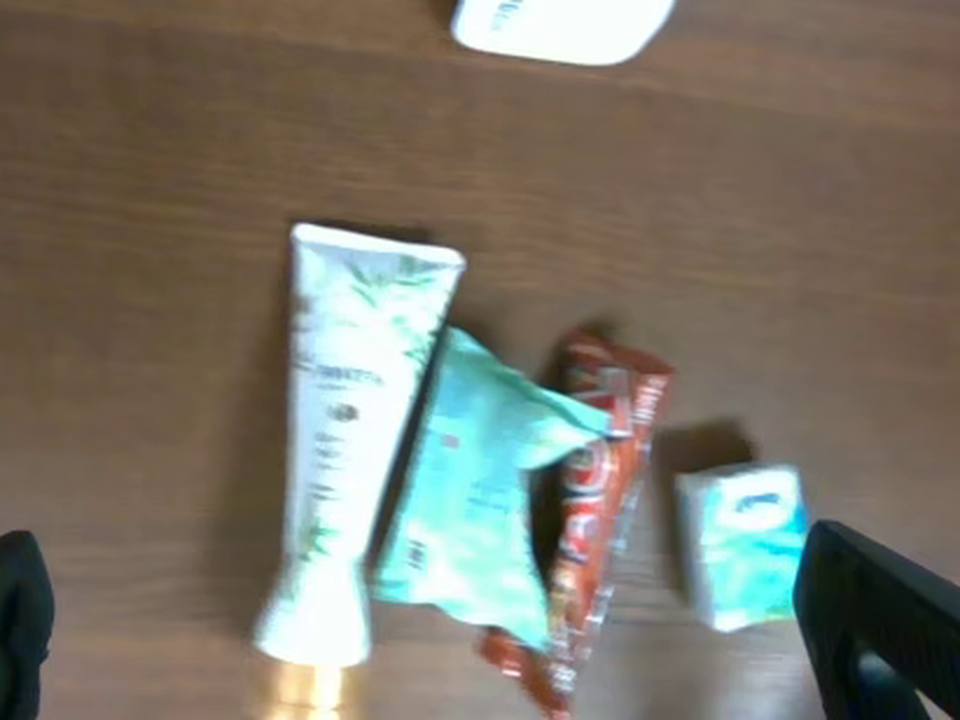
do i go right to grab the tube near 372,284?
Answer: no
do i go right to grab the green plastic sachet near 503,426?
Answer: yes
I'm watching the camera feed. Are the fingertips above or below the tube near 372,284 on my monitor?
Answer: below
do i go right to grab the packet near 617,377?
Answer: yes
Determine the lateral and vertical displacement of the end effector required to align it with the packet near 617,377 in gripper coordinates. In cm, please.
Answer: 8.9 to the right, 11.8 down
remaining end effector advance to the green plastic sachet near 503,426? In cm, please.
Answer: 20.2
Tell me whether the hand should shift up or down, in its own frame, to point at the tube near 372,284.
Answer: down
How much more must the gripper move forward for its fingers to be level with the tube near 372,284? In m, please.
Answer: 0.240
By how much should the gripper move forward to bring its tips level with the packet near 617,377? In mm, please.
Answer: 236
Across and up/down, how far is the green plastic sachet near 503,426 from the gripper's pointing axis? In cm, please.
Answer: 3.2 to the right, 12.2 down
